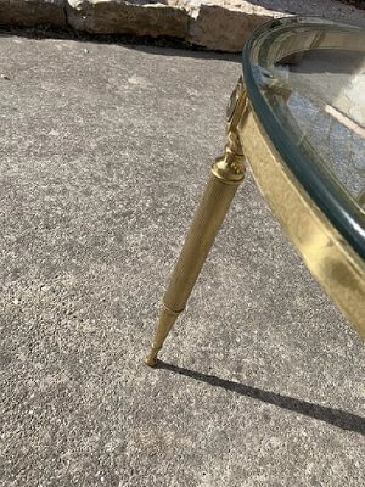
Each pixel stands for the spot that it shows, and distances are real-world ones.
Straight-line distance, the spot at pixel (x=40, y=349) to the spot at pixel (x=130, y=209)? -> 0.33 m
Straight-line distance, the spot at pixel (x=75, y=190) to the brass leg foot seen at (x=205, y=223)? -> 0.44 m
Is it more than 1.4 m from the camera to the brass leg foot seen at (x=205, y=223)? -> no
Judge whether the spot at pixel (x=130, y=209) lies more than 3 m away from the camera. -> no
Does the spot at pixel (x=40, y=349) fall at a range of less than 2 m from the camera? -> yes
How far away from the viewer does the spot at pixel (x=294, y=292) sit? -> 1.30 m
